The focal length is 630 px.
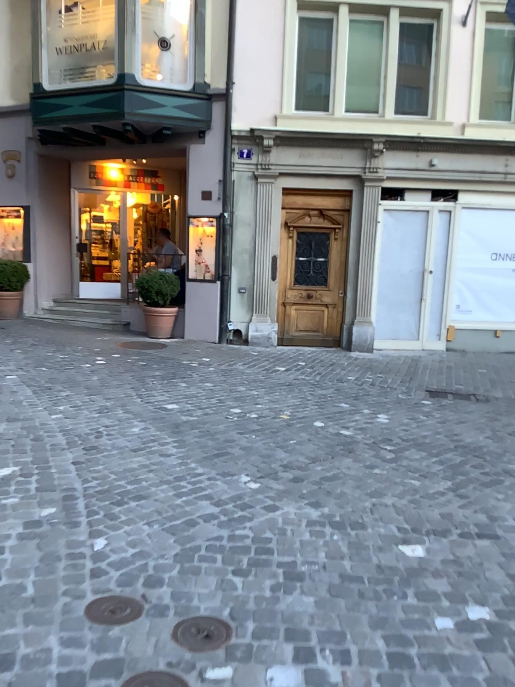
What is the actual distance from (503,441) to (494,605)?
246cm

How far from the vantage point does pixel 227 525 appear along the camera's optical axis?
2939mm

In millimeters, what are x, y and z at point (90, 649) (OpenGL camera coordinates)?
(-523, -960, -1954)

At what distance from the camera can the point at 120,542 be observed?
8.86 feet

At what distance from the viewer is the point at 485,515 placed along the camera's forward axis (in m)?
3.18

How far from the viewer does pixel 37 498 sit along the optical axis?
10.3 feet

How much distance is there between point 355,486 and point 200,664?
182 cm

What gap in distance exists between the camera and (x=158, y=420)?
4816 millimetres

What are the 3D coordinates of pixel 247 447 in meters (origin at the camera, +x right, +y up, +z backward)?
(-0.06, -0.70, -4.23)

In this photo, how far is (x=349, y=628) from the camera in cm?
213

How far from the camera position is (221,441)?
171 inches

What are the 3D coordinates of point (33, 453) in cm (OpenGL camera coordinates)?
(-138, -68, -385)

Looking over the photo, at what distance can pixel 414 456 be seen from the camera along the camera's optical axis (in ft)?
13.7

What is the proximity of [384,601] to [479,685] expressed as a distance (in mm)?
485

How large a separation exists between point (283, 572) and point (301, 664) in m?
0.58

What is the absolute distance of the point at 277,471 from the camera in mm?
3760

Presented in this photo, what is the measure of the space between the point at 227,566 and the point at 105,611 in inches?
21.5
